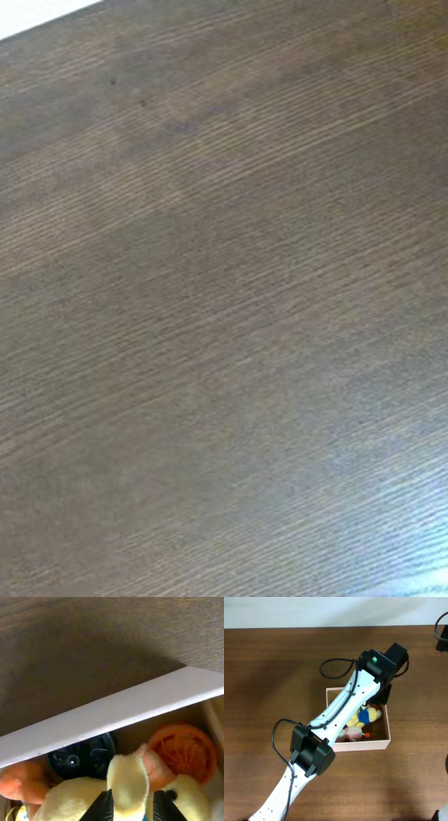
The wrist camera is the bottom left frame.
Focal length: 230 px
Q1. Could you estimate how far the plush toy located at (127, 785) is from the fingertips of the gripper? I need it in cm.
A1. 1.1 cm

